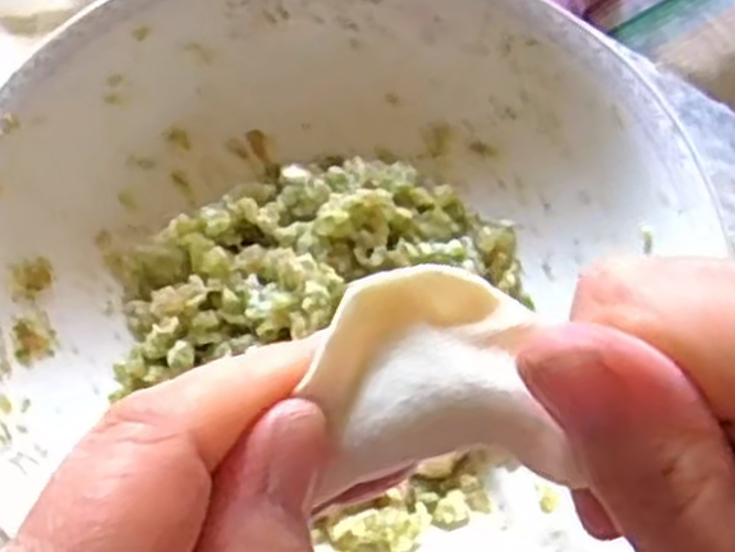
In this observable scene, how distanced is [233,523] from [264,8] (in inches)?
8.89

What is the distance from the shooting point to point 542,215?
1.125 ft

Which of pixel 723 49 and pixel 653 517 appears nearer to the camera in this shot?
pixel 653 517

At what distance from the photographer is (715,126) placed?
15.60 inches

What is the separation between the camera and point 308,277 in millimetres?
304

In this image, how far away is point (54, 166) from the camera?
1.032 ft

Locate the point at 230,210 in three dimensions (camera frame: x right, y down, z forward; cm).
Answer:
(-4.5, -2.2, 33.1)

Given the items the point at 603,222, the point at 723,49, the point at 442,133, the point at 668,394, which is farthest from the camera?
the point at 723,49

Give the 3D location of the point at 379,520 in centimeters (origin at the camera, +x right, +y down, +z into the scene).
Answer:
(0.3, 6.7, 28.7)

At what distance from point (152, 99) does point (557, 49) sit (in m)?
0.135

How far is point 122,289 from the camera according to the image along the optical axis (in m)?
0.330

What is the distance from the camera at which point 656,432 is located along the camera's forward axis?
155 mm

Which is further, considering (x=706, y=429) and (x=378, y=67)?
(x=378, y=67)

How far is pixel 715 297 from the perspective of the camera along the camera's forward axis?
16.1cm

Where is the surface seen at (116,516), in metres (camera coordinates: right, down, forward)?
(-0.035, 0.033, 0.140)

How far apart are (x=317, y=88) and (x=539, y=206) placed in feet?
0.287

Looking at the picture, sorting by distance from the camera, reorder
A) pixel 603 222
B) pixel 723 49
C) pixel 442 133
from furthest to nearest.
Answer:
pixel 723 49 → pixel 442 133 → pixel 603 222

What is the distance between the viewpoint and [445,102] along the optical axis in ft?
1.159

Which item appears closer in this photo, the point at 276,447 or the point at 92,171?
the point at 276,447

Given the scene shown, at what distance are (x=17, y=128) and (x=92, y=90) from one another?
3.1 centimetres

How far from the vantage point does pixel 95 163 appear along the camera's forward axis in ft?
1.076

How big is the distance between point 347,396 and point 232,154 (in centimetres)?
20.1

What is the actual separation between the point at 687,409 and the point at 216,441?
7.0cm
